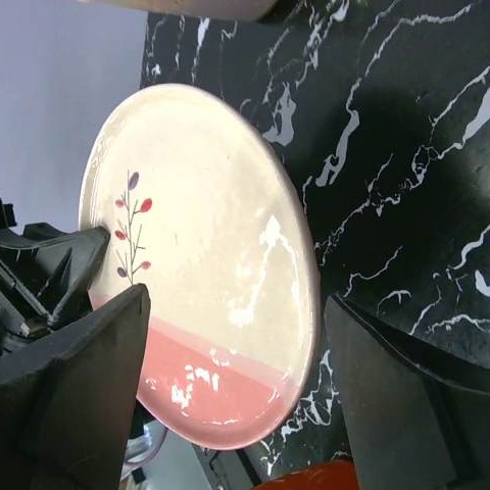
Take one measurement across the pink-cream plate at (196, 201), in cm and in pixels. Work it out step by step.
Actual size ≈ 19.5 cm
Edges: (166, 84), (234, 447)
Size in pixels = √((234 - 166)² + (447 - 84)²) = 369 px
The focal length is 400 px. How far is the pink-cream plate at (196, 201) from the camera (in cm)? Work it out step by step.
Depth = focal length · actual size / size in pixels = 400 · 19.5 / 369 = 21.1 cm
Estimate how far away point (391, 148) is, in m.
0.206
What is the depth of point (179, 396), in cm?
25.3
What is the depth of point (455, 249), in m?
0.188
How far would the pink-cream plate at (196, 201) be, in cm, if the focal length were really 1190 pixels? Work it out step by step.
Depth = focal length · actual size / size in pixels = 1190 · 19.5 / 369 = 62.9 cm
